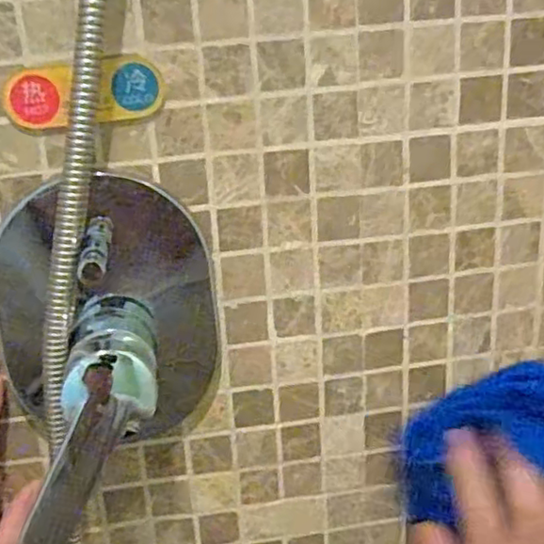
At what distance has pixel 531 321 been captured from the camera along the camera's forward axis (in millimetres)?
397

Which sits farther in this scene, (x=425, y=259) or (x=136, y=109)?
(x=425, y=259)

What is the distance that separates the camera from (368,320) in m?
0.375

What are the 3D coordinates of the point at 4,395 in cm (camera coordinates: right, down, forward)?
(-14.9, 6.8, 34.4)

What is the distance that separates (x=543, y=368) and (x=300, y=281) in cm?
15.9

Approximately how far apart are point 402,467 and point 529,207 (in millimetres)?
177

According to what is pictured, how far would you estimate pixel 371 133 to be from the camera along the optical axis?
343 millimetres

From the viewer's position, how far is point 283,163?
1.111 feet

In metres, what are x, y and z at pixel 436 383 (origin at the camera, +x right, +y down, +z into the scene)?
(0.099, 0.068, 0.398)

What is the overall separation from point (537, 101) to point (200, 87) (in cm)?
18.5

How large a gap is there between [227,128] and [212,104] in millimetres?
14

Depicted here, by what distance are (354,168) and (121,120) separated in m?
0.127

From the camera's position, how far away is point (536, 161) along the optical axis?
36.4cm

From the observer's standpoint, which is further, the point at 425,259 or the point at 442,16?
the point at 425,259

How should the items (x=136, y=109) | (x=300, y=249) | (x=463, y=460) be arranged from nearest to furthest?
1. (x=136, y=109)
2. (x=300, y=249)
3. (x=463, y=460)

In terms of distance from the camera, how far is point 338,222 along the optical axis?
0.354 metres

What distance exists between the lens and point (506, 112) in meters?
0.353

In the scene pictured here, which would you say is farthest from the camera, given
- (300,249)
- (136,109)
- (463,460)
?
(463,460)

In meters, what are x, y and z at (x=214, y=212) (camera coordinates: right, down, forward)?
(-0.032, -0.033, 0.338)

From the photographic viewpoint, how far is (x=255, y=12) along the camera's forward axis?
313 millimetres

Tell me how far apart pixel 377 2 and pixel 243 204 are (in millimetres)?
124

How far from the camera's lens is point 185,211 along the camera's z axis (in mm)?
332
